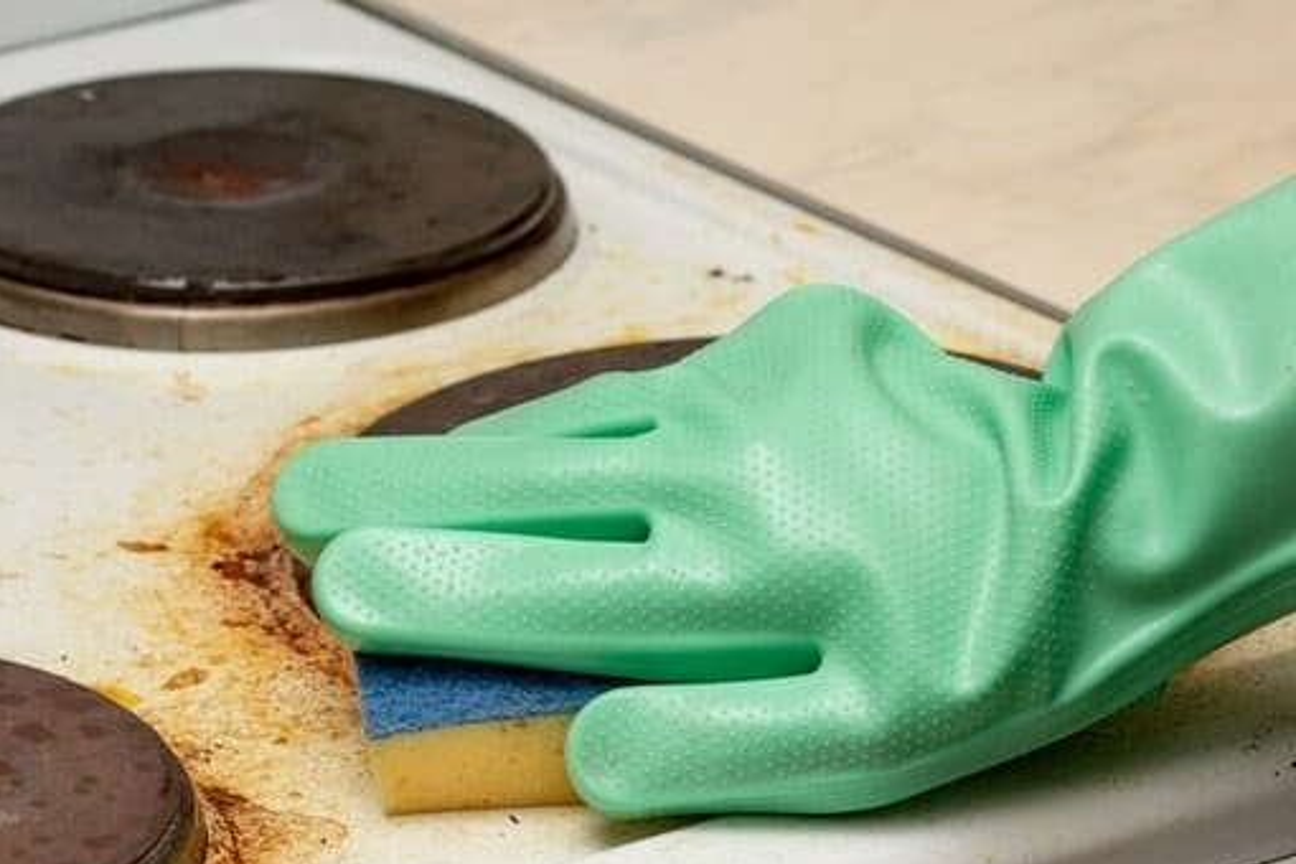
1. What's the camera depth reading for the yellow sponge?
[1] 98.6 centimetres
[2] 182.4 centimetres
1
